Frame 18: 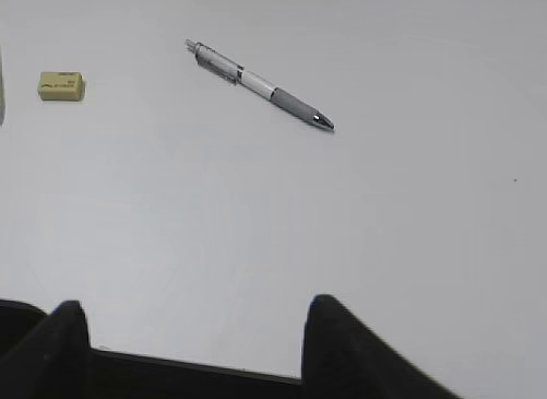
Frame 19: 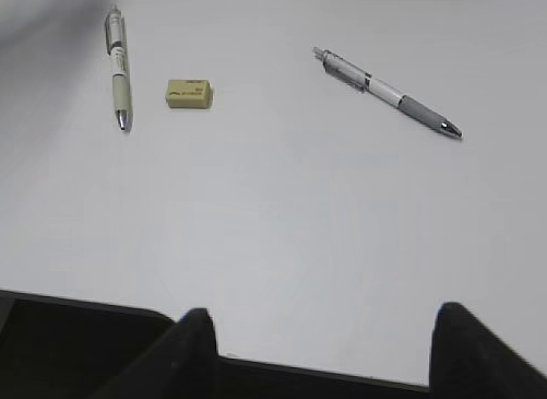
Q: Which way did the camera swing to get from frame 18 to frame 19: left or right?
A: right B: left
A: B
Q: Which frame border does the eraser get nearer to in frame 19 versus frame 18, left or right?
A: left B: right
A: B
